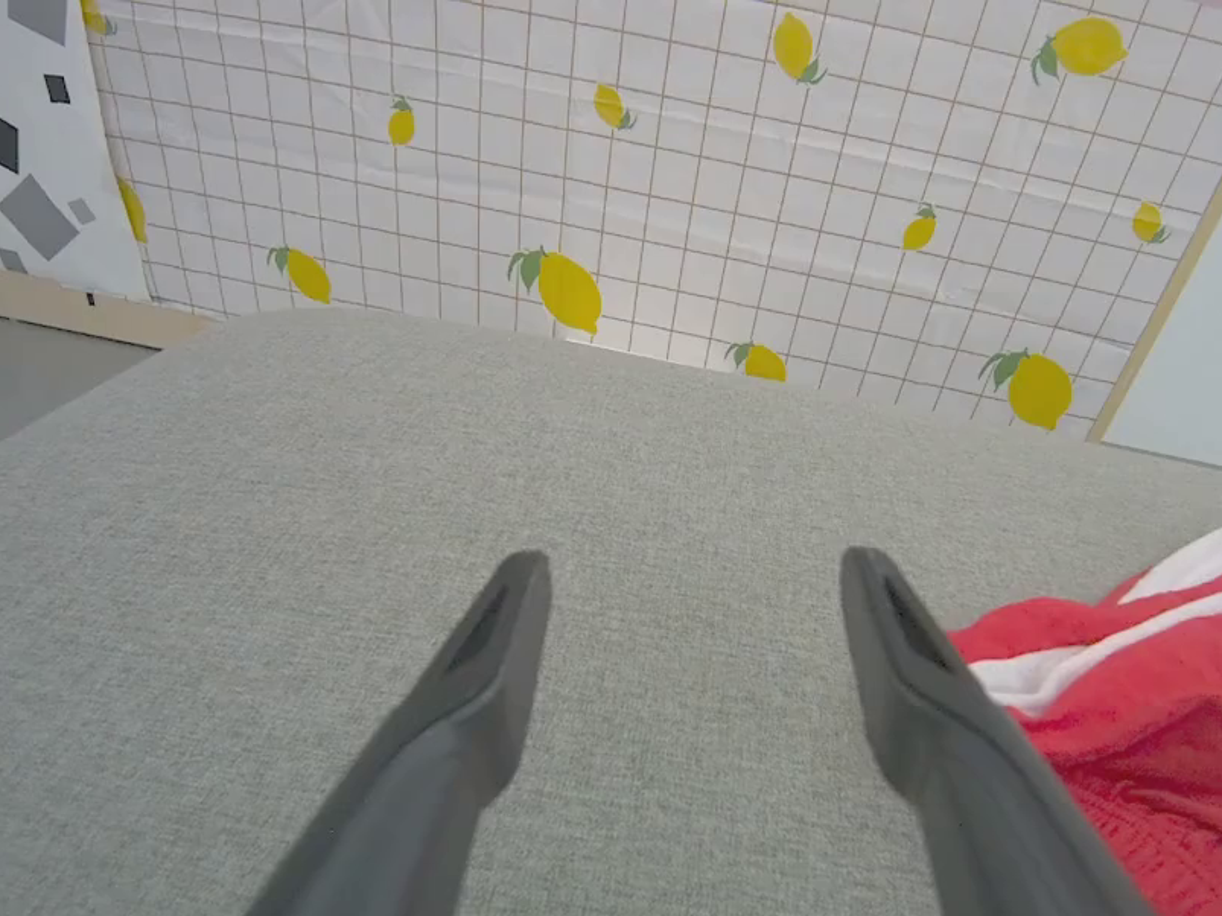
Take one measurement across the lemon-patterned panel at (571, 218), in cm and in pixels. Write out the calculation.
Actual size ≈ 123.4 cm
Opposite edges: (146, 218), (1206, 218)
Size in the image = 1206 - 146 = 1060 px
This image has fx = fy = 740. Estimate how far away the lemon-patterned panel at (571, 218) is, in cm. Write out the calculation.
Distance = focal length * actual size / size in the image = 740 * 123.4 / 1060 = 86.1 cm
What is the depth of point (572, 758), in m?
0.193
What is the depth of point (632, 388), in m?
0.379
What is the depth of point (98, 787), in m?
0.172
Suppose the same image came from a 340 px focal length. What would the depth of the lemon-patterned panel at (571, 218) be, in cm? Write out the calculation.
Distance = focal length * actual size / size in the image = 340 * 123.4 / 1060 = 39.6 cm
